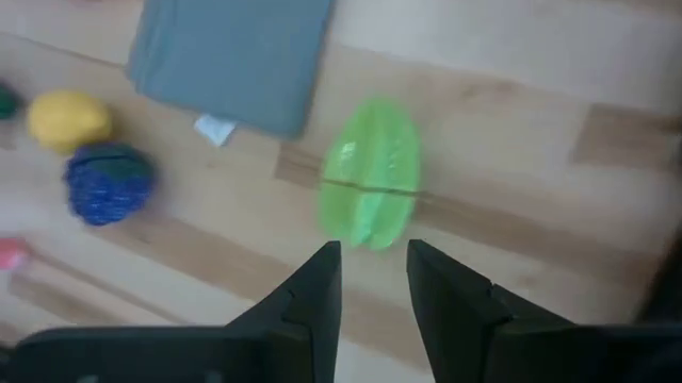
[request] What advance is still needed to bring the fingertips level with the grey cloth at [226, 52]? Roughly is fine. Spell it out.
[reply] one hundred twenty-three millimetres
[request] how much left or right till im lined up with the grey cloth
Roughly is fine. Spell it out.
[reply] left eighty millimetres
